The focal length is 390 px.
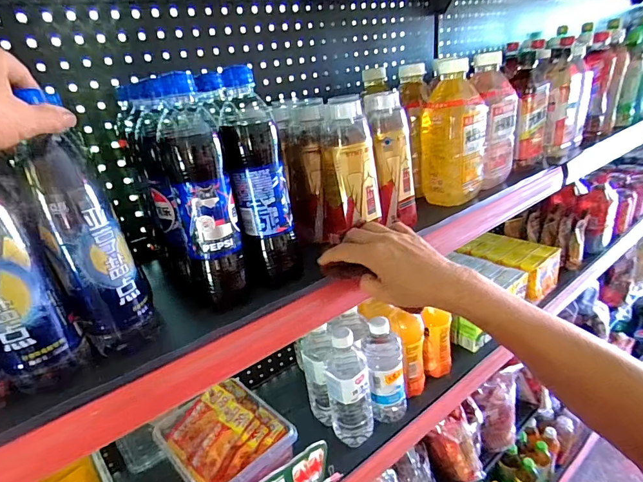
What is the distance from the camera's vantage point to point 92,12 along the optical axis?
0.509m

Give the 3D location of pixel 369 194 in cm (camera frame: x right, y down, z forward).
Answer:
(6.1, -5.7, 50.2)

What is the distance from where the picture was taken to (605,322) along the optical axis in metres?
1.339

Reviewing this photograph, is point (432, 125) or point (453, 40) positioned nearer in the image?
point (432, 125)

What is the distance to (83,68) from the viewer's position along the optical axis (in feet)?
1.691

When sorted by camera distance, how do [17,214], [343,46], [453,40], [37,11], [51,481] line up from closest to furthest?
[17,214] < [37,11] < [51,481] < [343,46] < [453,40]

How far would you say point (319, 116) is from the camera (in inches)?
20.64

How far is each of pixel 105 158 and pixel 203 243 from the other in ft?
0.884

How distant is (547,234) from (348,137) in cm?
90.5

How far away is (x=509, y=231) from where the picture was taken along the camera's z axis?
1.220m

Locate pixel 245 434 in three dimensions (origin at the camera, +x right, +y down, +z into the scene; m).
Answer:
(-0.110, 0.280, 0.552)

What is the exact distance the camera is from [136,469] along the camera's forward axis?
2.151 feet

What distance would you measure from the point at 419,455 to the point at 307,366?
36.9 cm

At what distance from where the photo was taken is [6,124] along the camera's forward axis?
251mm

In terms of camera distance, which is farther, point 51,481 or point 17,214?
point 51,481

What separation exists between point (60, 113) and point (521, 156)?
0.737 metres

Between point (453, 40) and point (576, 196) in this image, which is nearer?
point (453, 40)

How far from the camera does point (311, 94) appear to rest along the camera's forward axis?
0.725 metres

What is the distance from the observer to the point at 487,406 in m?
0.963

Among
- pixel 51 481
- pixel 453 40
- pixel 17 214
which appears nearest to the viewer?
pixel 17 214

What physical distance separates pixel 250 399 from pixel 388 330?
25.2cm

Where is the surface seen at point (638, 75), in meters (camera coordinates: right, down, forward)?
(0.884, -0.460, 1.121)

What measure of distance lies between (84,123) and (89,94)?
0.037 meters
